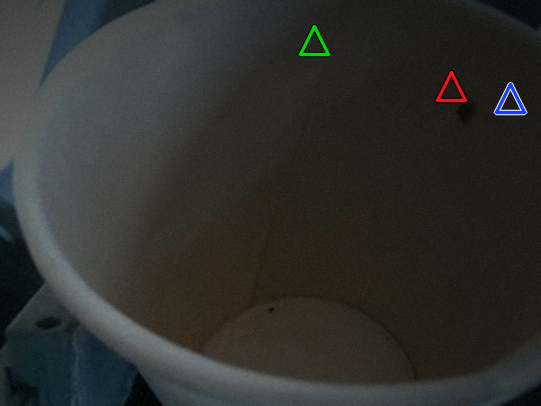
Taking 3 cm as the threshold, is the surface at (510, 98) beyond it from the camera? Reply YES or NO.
YES
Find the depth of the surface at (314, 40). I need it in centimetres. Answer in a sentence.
The depth at the surface at (314, 40) is 8.5 cm.
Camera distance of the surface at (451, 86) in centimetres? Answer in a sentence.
The z-distance from the camera to the surface at (451, 86) is 8.1 cm.
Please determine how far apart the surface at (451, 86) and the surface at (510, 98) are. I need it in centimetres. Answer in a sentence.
The distance of the surface at (451, 86) from the surface at (510, 98) is about 0.9 cm.
